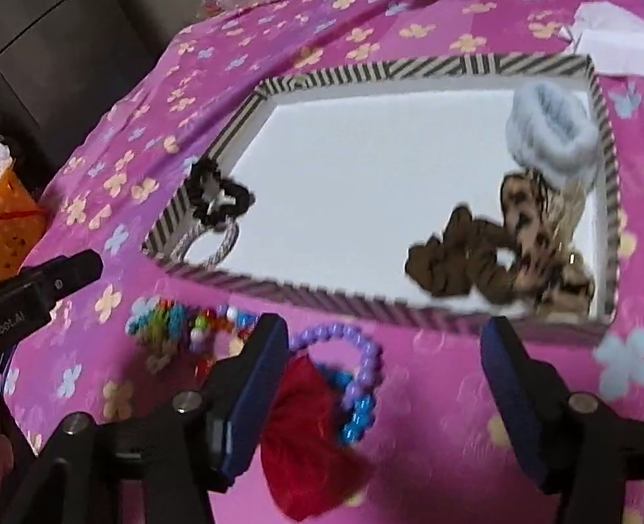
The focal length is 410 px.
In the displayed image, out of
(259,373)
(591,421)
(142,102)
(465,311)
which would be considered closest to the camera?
(591,421)

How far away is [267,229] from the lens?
1.031 feet

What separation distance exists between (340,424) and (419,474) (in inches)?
1.87

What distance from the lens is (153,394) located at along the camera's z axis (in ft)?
0.89

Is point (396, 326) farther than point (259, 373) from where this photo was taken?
Yes

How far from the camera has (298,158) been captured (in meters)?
0.35

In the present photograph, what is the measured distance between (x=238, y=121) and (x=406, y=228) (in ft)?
0.73

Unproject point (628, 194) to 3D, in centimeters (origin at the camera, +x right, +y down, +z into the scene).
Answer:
(19.1, -3.8, 19.6)

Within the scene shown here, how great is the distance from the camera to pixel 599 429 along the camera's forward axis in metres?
0.06

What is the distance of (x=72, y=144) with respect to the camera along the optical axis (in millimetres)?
1143

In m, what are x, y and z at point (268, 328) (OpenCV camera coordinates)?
(-0.015, 0.019, 0.111)

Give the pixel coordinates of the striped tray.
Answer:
(332, 288)

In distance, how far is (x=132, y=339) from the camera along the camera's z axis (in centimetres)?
31.4

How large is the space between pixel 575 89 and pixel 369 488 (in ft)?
1.06

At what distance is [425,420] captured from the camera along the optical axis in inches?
7.43

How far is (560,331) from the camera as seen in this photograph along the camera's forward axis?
15.9cm

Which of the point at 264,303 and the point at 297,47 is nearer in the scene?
the point at 264,303

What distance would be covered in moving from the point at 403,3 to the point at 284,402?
0.55m
